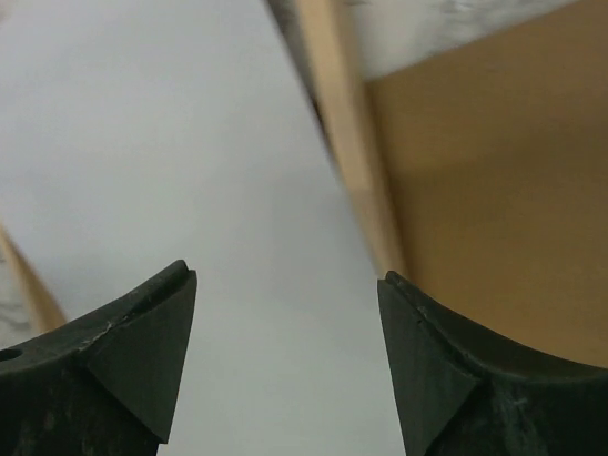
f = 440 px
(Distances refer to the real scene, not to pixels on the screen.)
range pixel (127, 208) to pixel (539, 333) = 10.6 inches
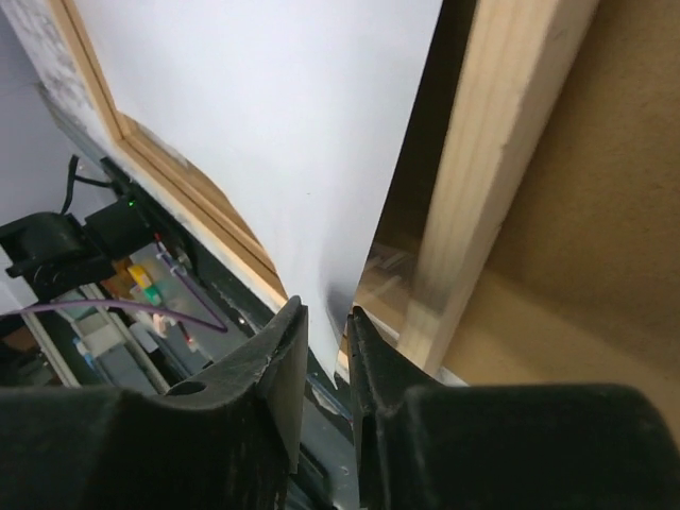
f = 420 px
range pixel (425, 298) to pixel (7, 334) = 109.5 inches
